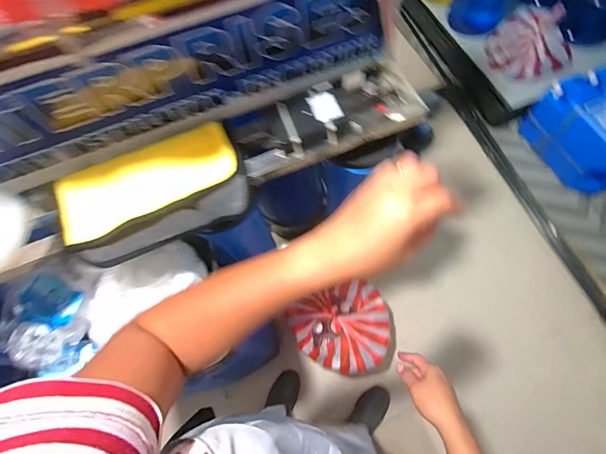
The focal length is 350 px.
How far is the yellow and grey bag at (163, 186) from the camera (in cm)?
46.1
